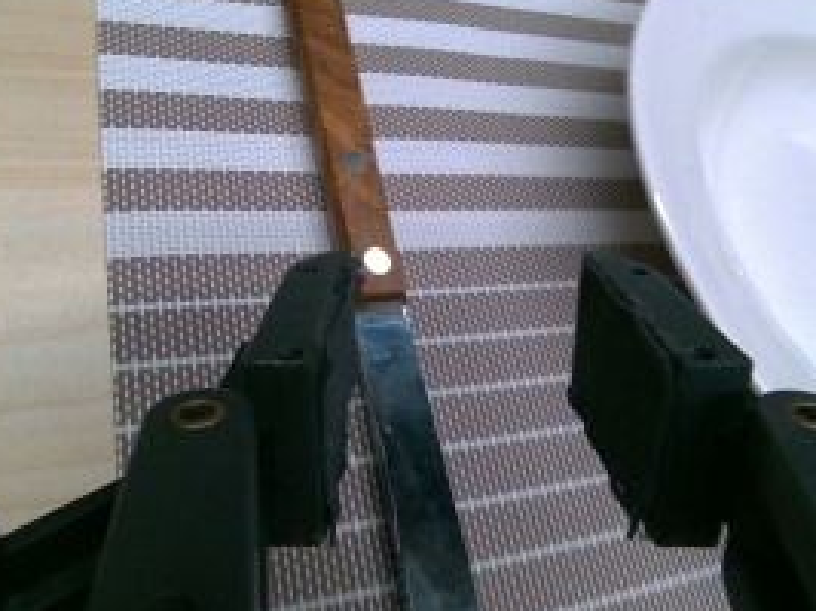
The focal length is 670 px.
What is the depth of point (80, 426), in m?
0.127
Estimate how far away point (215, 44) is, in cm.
17.6
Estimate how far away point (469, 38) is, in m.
0.211
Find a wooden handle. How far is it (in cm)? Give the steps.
Position in the image: (337, 111)
Edge pixels: (315, 149), (372, 136)
Apparent span = sqrt((372 - 315)^2 + (149 - 136)^2) = 58 px
Real span: about 1.5 cm
Depth = focal length * real span / apparent span = 670 * 1.5 / 58 = 17.3 cm
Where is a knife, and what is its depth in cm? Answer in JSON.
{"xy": [432, 563], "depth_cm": 13.2}
